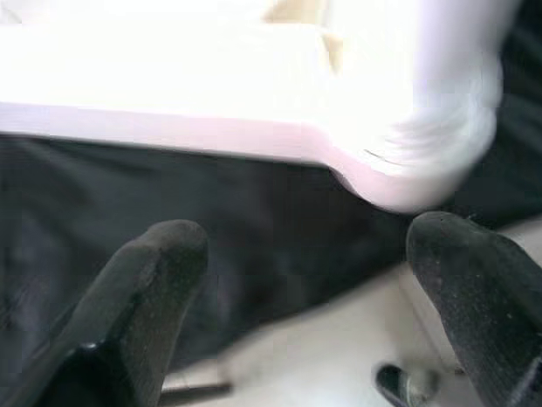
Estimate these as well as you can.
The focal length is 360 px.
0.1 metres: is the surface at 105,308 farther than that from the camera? No
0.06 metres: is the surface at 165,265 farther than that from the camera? Yes
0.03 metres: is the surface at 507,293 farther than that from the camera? Yes
